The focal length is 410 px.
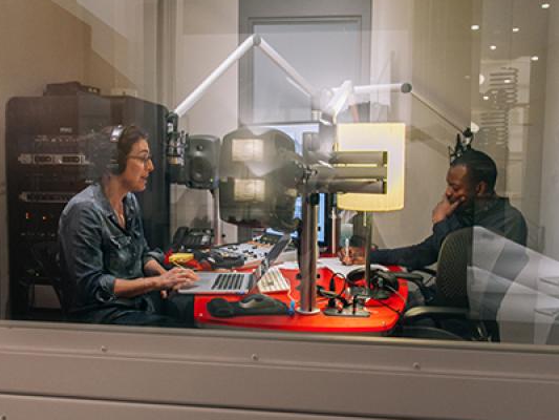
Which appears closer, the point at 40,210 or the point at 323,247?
the point at 40,210

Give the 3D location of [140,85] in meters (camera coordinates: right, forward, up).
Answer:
(-0.54, 1.58, 0.48)

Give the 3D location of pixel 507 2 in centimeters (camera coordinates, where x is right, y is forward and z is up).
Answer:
(92, 166, 84)

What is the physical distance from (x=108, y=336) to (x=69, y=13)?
1315 millimetres

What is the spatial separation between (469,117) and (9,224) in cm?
180

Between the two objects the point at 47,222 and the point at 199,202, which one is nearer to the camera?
the point at 47,222

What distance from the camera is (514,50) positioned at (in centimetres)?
161

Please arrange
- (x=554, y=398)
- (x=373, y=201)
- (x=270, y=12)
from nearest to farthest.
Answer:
(x=554, y=398) < (x=373, y=201) < (x=270, y=12)

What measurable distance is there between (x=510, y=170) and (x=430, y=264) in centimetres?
51

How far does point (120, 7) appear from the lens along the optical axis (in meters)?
1.62

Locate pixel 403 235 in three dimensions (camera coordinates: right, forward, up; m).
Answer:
(0.57, 1.89, -0.12)

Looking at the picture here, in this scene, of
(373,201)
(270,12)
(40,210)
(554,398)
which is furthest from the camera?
(270,12)

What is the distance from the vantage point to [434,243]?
171 centimetres

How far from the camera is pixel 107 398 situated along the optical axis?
86 centimetres

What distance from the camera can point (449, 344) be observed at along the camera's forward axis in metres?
0.82

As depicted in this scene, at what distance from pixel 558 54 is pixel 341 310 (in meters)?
1.22

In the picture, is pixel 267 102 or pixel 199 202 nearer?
pixel 199 202

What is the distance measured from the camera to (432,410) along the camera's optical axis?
0.80 meters

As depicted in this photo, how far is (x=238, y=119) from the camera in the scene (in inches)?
73.9

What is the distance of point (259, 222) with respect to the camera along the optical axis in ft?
3.75

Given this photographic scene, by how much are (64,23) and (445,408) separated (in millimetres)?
1772

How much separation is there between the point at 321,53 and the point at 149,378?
1.70 m

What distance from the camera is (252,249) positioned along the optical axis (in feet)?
5.78
